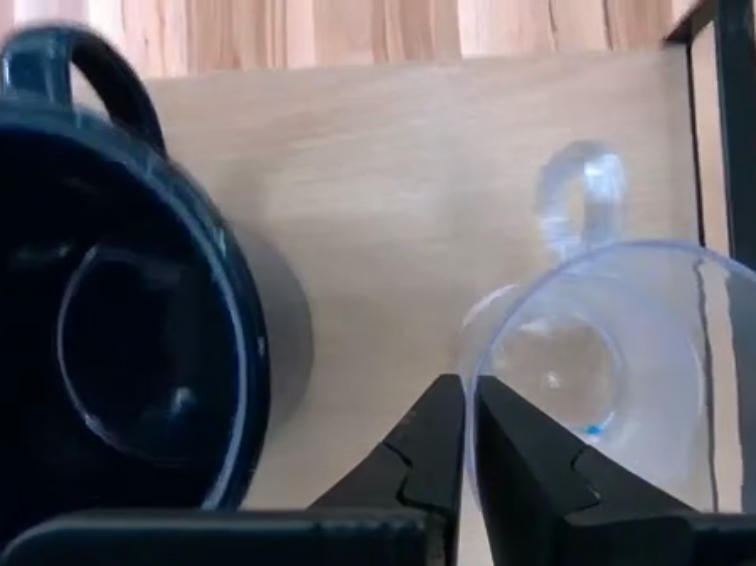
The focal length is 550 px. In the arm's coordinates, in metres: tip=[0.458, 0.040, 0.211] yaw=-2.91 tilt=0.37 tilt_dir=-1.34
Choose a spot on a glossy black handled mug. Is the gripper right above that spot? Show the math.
Glossy black handled mug: at (76, 376)
Going straight down, the gripper lands at: (457, 368)
Error right in the picture ≈ -0.129 m
Error up in the picture ≈ -0.001 m
Picture right, in the arm's axes = (cos(yaw), sin(yaw)) = (cos(-2.91), sin(-2.91)) = (-0.973, -0.230)
Picture up, in the arm's axes = (-sin(yaw), cos(yaw)) = (0.230, -0.973)
Move = error right × picture right + error up × picture up = -0.129 × (-0.973, -0.230) + (-0.001) × (0.230, -0.973) = (0.125, 0.031) m
Target = tip + move = (0.458, 0.040) + (0.125, 0.031) = (0.583, 0.071) m
Length of the move = √(0.125² + 0.031²) = 0.129 m
Lined up (within 0.02 m)? 0.129 ≥ 0.02, so no
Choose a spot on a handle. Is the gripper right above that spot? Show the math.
Handle: at (42, 49)
Going straight down, the gripper lands at: (457, 368)
Error right in the picture ≈ -0.093 m
Error up in the picture ≈ 0.075 m
Picture right, in the arm's axes = (cos(yaw), sin(yaw)) = (cos(-2.91), sin(-2.91)) = (-0.973, -0.230)
Picture up, in the arm's axes = (-sin(yaw), cos(yaw)) = (0.230, -0.973)
Move = error right × picture right + error up × picture up = -0.093 × (-0.973, -0.230) + 0.075 × (0.230, -0.973) = (0.108, -0.052) m
Target = tip + move = (0.458, 0.040) + (0.108, -0.052) = (0.566, -0.012) m
Length of the move = √(0.108² + (-0.052)²) = 0.120 m
Lined up (within 0.02 m)? 0.120 ≥ 0.02, so no
